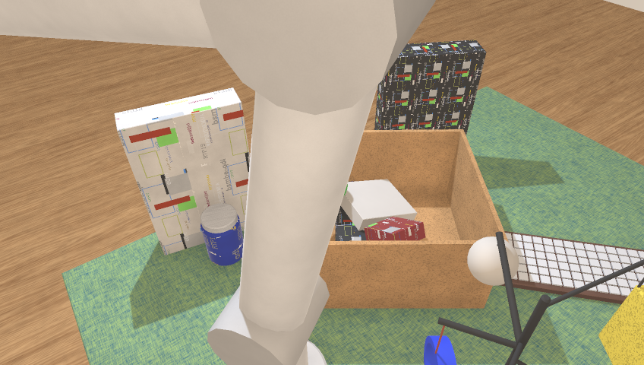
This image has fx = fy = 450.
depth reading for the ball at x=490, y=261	58.8 cm
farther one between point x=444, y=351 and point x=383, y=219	point x=383, y=219
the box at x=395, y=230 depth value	74.9 cm
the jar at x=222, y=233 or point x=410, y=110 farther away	point x=410, y=110
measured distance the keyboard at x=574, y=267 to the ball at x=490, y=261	34.4 cm
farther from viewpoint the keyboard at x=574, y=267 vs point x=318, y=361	the keyboard at x=574, y=267
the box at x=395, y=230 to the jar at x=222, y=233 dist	30.5 cm
